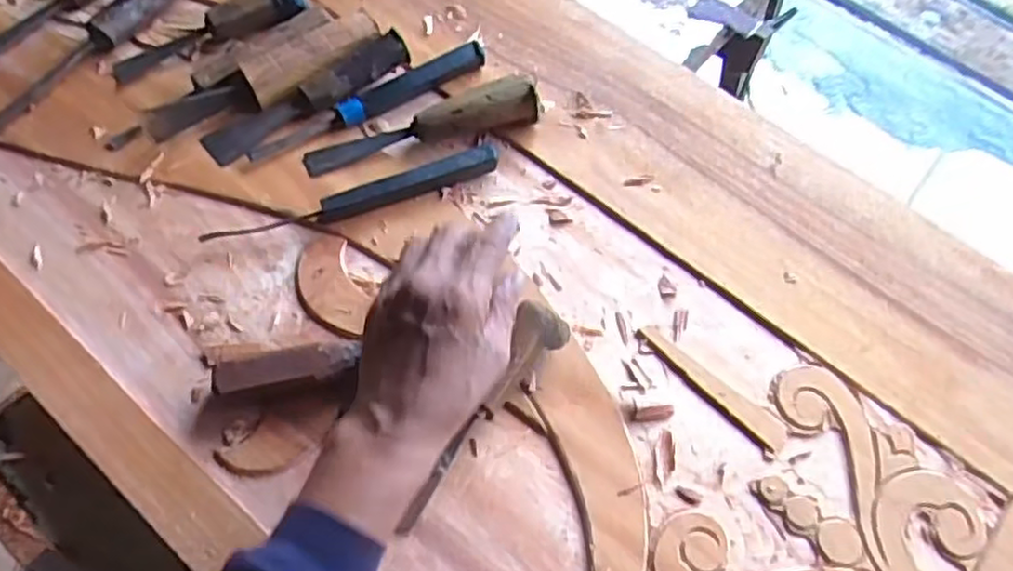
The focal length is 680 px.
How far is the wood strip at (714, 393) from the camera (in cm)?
51.8
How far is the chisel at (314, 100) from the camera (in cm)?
59.9
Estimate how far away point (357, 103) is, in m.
0.600
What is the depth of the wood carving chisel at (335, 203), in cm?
56.5
